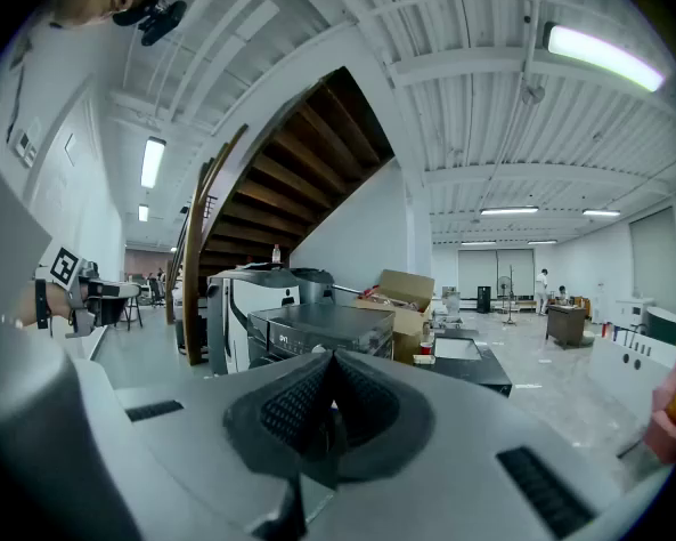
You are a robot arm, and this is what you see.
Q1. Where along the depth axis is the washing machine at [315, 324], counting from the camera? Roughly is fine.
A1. 27 in

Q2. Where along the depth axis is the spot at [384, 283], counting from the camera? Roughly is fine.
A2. 72 in

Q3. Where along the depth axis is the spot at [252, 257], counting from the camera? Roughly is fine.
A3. 82 in

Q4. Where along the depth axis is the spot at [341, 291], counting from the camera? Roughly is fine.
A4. 81 in

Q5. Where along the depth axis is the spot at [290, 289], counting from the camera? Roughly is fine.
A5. 50 in

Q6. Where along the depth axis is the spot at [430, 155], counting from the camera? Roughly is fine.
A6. 70 in

